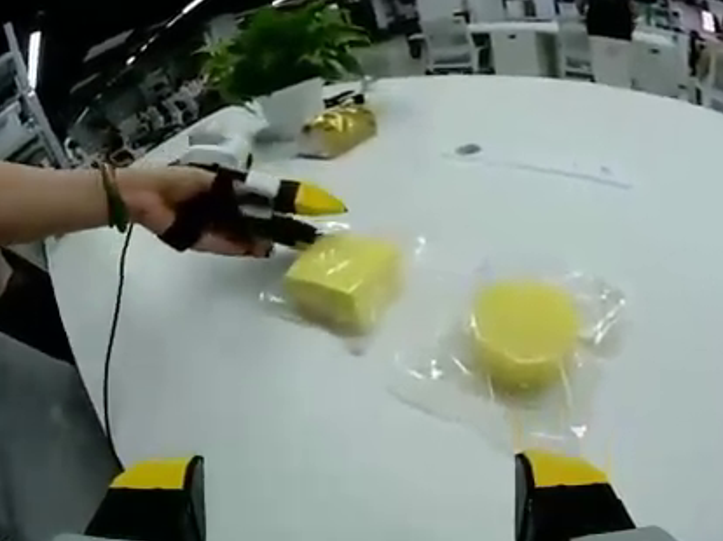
**Give your best guess for how wide the yellow silicone block at pixel (346, 278) is. Use millimeters. Number only.**
97

**Can you tell me whether the yellow silicone block at pixel (346, 278) or the green plant at pixel (283, 46) is closer to the camera?**
yellow silicone block

